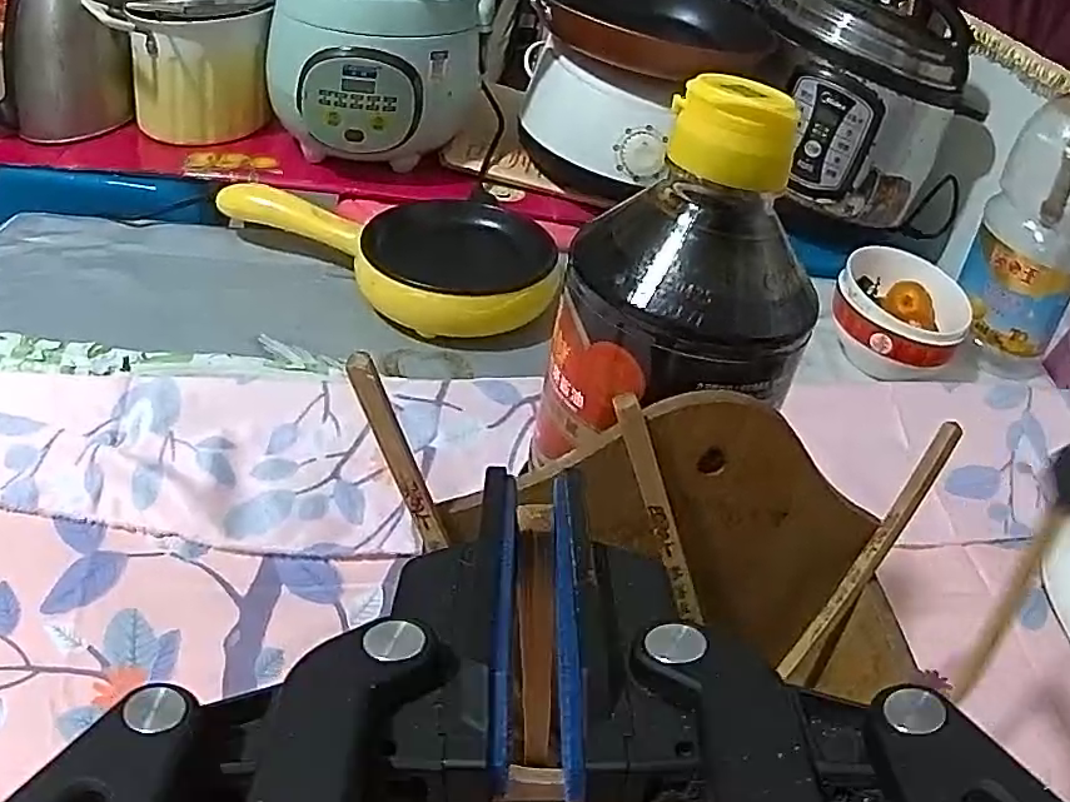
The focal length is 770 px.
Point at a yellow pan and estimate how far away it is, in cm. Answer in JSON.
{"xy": [451, 268], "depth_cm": 54.9}
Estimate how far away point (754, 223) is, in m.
0.202
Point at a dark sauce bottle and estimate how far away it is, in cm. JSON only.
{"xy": [687, 285], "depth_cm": 20.0}
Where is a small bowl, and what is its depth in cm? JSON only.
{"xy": [889, 347], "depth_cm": 54.3}
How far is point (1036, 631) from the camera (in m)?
0.356
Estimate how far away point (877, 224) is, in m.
0.780
